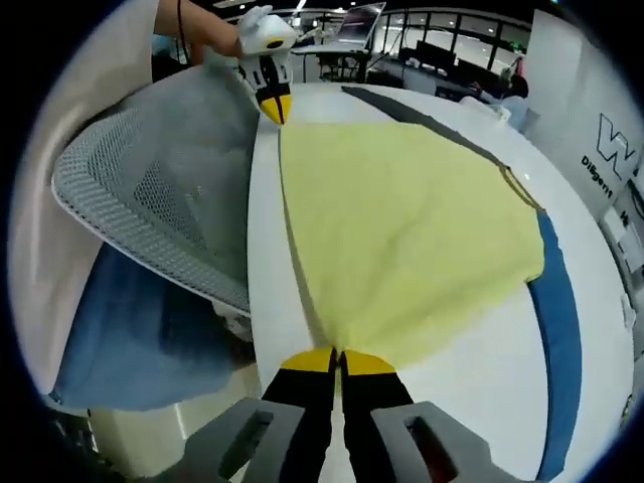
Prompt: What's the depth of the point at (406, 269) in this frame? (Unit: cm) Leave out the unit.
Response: 16.7

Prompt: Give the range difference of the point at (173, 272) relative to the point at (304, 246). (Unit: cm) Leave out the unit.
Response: -8.1

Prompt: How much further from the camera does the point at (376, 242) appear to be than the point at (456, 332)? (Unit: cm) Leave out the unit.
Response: 4.3

